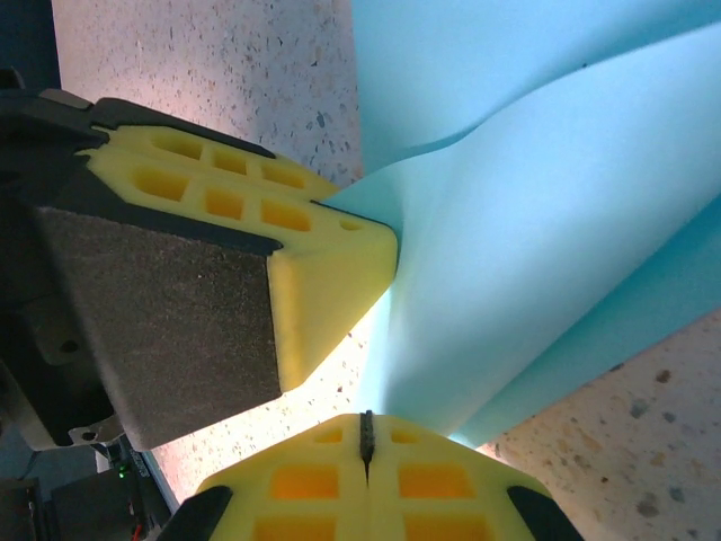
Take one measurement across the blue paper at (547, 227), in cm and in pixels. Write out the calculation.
True size ≈ 3.6 cm
Endpoints: (491, 117), (589, 310)
Apparent size = √((589 − 491)² + (310 − 117)²) = 216 px
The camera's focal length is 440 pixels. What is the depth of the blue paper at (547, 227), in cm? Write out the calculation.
Distance from the camera = focal length × true size ÷ apparent size = 440 × 3.6 ÷ 216 = 7.3 cm
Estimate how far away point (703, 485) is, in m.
0.065
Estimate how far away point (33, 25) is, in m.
0.493
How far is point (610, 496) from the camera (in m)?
0.076
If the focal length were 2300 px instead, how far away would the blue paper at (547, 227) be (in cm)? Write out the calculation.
Distance from the camera = focal length × true size ÷ apparent size = 2300 × 3.6 ÷ 216 = 38.3 cm
